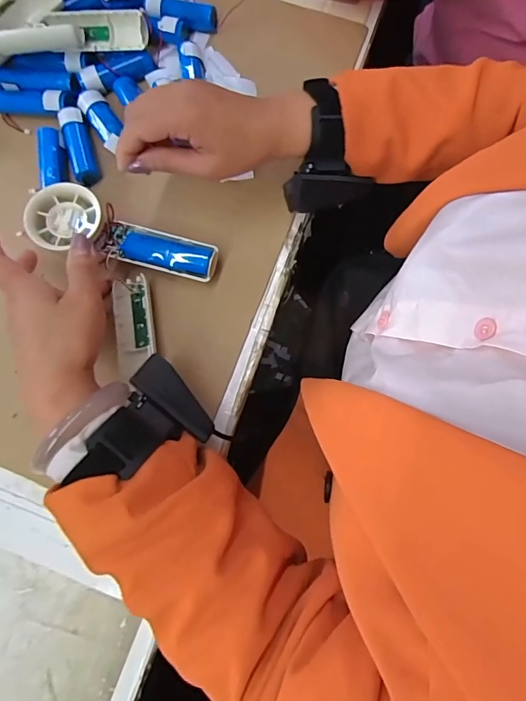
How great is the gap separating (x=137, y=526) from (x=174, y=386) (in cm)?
9.5

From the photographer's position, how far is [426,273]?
0.237 meters

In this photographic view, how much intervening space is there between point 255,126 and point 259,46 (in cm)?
18.4

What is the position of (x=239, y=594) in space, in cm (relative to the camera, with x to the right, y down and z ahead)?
(-1.1, 12.9, 26.2)

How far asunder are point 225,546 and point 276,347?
2.740 ft

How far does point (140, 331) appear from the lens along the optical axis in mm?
369

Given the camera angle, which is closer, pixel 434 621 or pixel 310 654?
pixel 434 621

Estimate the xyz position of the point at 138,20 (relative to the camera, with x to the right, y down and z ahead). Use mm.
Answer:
(-116, -309, 353)

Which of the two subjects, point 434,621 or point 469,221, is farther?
point 469,221

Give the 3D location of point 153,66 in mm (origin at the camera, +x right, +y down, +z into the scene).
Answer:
(-110, -288, 388)

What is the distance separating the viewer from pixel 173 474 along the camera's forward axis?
278mm

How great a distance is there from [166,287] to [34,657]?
29.1cm

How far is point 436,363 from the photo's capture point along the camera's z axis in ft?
0.748

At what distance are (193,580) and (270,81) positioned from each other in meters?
0.451

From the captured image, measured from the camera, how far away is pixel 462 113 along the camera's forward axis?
27.9 cm

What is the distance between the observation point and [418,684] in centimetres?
17.5

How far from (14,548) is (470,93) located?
0.497m

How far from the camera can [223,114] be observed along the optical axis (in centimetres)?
28.0

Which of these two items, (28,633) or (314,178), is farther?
(28,633)

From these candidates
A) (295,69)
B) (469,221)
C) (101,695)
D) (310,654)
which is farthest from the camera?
(295,69)

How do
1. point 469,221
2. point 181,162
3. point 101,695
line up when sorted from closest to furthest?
point 469,221, point 181,162, point 101,695

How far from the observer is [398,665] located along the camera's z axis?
0.183 metres

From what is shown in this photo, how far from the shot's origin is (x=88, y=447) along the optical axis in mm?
273
